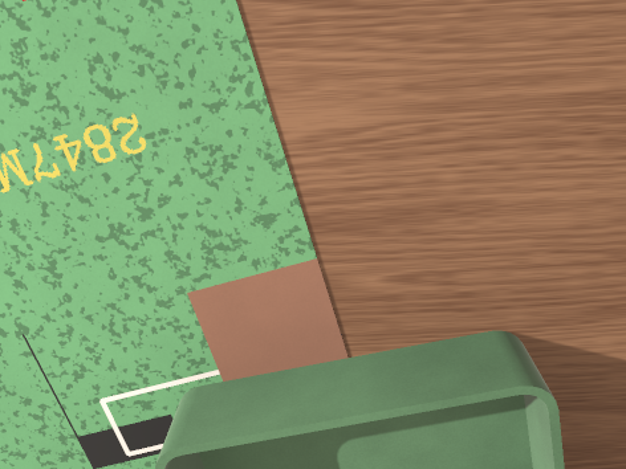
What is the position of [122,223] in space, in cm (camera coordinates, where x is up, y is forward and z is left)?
(0.4, 21.4, 6.5)

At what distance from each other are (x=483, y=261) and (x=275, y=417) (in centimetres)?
8.9

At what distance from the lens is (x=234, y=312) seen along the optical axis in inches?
8.82

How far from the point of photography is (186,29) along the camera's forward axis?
0.193 metres

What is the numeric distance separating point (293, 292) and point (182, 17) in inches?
3.77

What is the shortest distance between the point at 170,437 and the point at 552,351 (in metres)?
0.140

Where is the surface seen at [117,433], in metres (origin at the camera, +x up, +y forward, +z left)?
(-0.078, 0.243, 0.077)

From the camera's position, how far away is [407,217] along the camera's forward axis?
0.694 ft

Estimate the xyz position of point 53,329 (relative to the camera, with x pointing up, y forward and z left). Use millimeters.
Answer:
(-35, 228, 95)

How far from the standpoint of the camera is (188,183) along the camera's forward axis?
20.9 cm

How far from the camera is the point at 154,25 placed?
193mm

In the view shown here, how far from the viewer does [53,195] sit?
211 mm

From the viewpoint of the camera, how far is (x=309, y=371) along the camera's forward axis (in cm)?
22.6

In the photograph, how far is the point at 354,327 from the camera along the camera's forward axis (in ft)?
0.741

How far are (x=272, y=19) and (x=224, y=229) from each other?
0.227 ft

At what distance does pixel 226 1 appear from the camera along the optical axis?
0.624 feet
